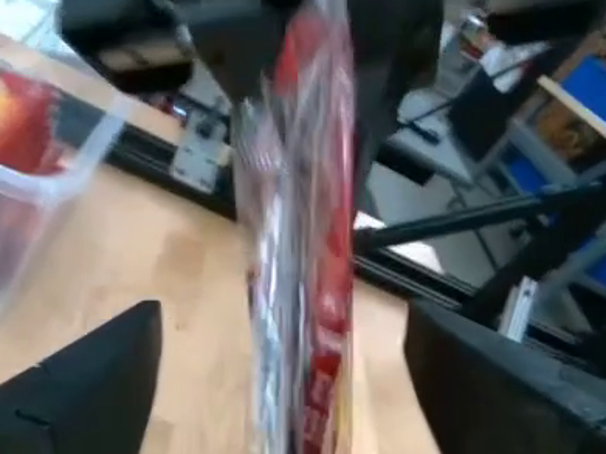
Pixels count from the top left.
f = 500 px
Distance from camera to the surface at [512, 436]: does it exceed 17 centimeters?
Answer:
No.
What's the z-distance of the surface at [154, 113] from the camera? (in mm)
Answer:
Approximately 659 millimeters.
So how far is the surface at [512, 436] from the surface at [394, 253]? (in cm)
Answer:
Approximately 64 centimeters.
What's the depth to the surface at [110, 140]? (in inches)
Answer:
Approximately 12 inches.
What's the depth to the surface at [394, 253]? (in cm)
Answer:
Approximately 70 centimeters.
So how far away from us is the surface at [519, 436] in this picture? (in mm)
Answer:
Approximately 73 millimeters.
